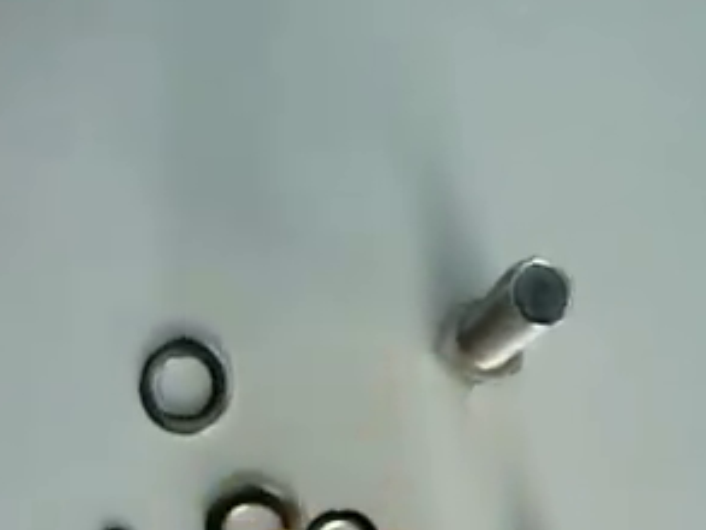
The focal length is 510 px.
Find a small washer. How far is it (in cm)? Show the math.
Pixel: (186, 348)
Edge pixels: (185, 338), (185, 434)
Size in the image = 434 − 338 = 96 px
Real size ≈ 3.5 cm
Depth = focal length × real size ÷ size in the image = 510 × 3.5 ÷ 96 = 18.6 cm
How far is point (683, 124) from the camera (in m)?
0.200
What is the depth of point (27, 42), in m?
0.236
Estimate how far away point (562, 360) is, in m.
0.174
